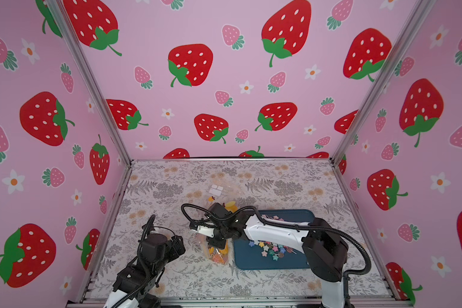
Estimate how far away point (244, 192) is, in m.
1.11
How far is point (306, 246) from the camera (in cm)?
48.3
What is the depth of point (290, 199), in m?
1.08
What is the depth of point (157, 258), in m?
0.61
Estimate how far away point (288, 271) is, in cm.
85.6
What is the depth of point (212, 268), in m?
0.87
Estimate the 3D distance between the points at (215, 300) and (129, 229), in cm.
48.0
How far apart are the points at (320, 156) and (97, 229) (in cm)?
123.9
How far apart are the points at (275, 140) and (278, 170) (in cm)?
16.3
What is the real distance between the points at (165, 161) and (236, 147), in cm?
41.6
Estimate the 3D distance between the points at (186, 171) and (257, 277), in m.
0.64
